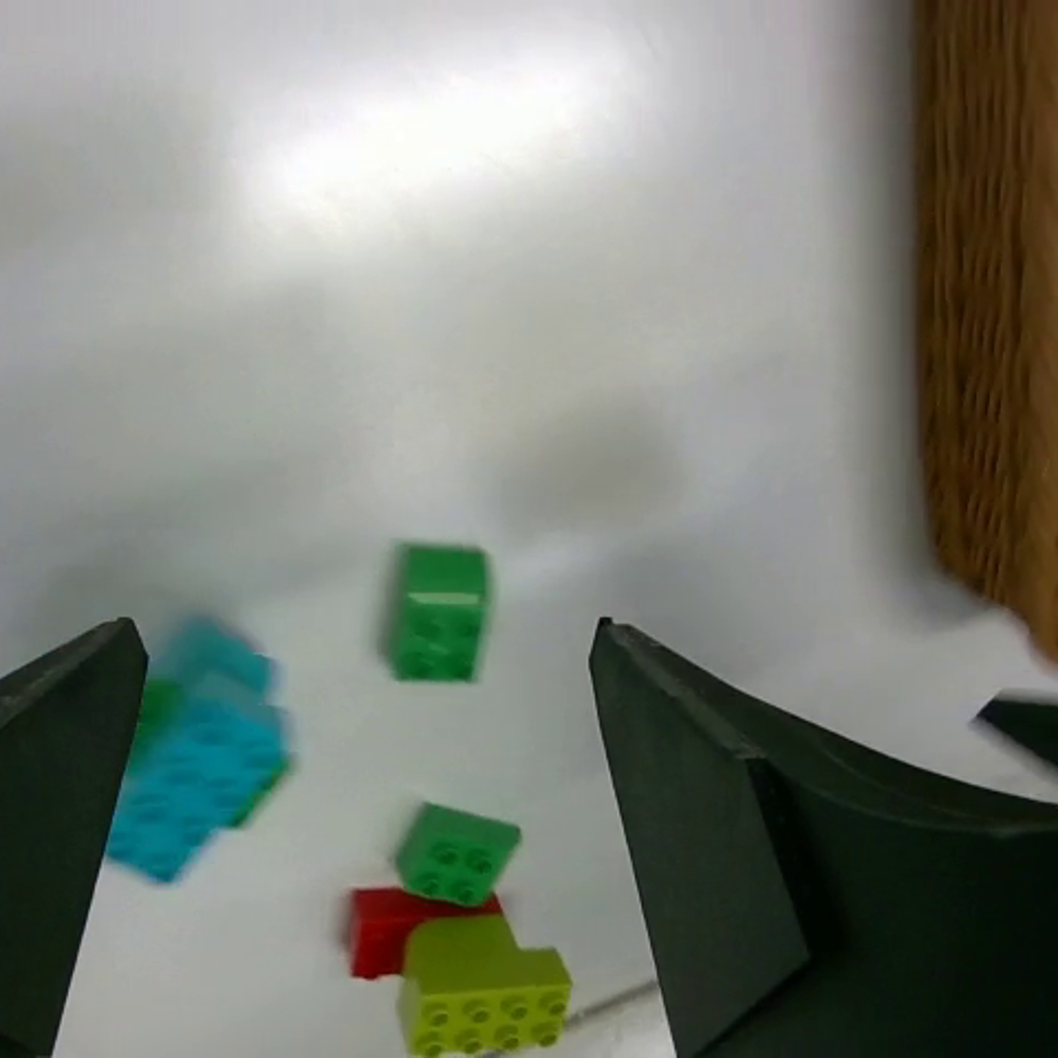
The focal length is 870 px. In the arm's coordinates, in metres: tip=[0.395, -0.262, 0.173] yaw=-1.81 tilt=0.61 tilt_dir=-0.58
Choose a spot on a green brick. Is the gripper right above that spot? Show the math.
Green brick: pixel (474, 992)
Where the gripper would land: (274, 450)
Offset right in the image ≈ 0.061 m
Offset up in the image ≈ -0.205 m
Image right, in the arm's axes = (cos(yaw), sin(yaw)) = (cos(-1.81), sin(-1.81)) = (-0.237, -0.972)
Image up, in the arm's axes = (-sin(yaw), cos(yaw)) = (0.972, -0.237)
Move = offset right × image right + offset up × image up = 0.061 × (-0.237, -0.972) + (-0.205) × (0.972, -0.237) = (-0.214, -0.011) m
New position = tip + move = (0.395, -0.262) + (-0.214, -0.011) = (0.181, -0.273) m
Distance to move = √((-0.214)² + (-0.011)²) = 0.214 m
Lined up (within 0.02 m)? 0.214 ≥ 0.02, so no
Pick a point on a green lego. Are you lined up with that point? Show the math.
Green lego: pixel (450, 858)
Where the gripper would land: (274, 450)
Offset right in the image ≈ 0.062 m
Offset up in the image ≈ -0.171 m
Image right, in the arm's axes = (cos(yaw), sin(yaw)) = (cos(-1.81), sin(-1.81)) = (-0.237, -0.972)
Image up, in the arm's axes = (-sin(yaw), cos(yaw)) = (0.972, -0.237)
Move = offset right × image right + offset up × image up = 0.062 × (-0.237, -0.972) + (-0.171) × (0.972, -0.237) = (-0.181, -0.020) m
New position = tip + move = (0.395, -0.262) + (-0.181, -0.020) = (0.214, -0.282) m
Distance to move = √((-0.181)² + (-0.020)²) = 0.182 m
Lined up (within 0.02 m)? 0.182 ≥ 0.02, so no
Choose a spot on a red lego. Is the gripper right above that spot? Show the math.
Red lego: pixel (386, 915)
Where the gripper would land: (274, 450)
Offset right in the image ≈ 0.036 m
Offset up in the image ≈ -0.199 m
Image right, in the arm's axes = (cos(yaw), sin(yaw)) = (cos(-1.81), sin(-1.81)) = (-0.237, -0.972)
Image up, in the arm's axes = (-sin(yaw), cos(yaw)) = (0.972, -0.237)
Move = offset right × image right + offset up × image up = 0.036 × (-0.237, -0.972) + (-0.199) × (0.972, -0.237) = (-0.202, 0.012) m
New position = tip + move = (0.395, -0.262) + (-0.202, 0.012) = (0.193, -0.250) m
Distance to move = √((-0.202)² + 0.012²) = 0.202 m
Lined up (within 0.02 m)? 0.202 ≥ 0.02, so no
